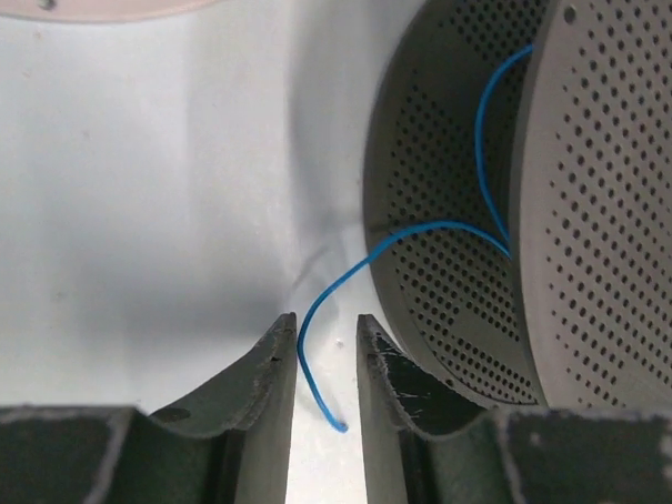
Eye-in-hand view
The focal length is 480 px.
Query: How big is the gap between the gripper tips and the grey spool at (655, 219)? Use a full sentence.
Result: The distance from the fingertips to the grey spool at (655, 219) is 0.095 metres.
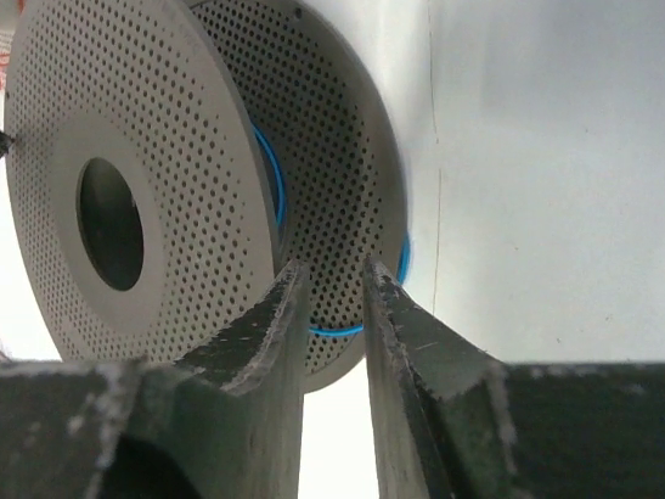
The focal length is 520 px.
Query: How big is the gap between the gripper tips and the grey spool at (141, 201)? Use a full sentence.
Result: The distance from the fingertips to the grey spool at (141, 201) is 0.079 metres.
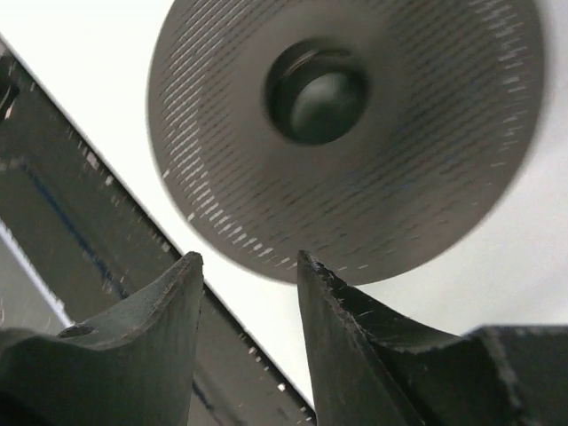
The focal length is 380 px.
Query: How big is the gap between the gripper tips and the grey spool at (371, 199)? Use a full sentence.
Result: The distance from the fingertips to the grey spool is 0.073 metres.
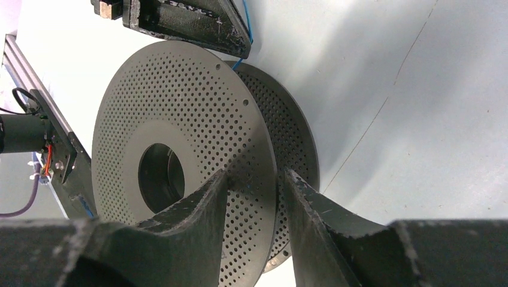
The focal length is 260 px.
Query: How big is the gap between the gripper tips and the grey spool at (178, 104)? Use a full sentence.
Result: The distance from the fingertips to the grey spool at (178, 104) is 0.069 metres.
